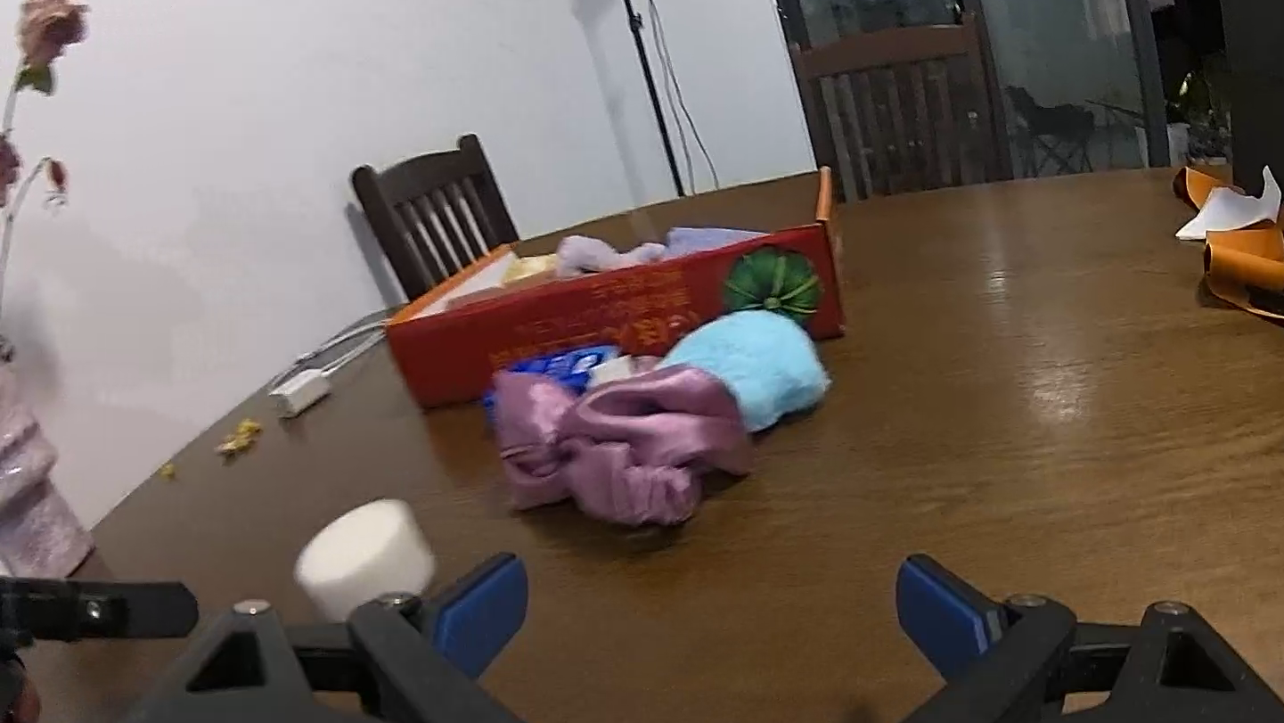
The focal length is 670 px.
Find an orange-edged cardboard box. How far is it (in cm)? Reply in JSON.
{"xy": [468, 329], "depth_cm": 43.4}
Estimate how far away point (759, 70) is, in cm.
184.3
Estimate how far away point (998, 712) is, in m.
0.063
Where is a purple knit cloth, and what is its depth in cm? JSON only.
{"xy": [631, 449], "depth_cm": 26.0}
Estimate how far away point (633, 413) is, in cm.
26.9
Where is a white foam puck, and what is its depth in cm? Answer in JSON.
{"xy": [373, 550], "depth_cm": 24.9}
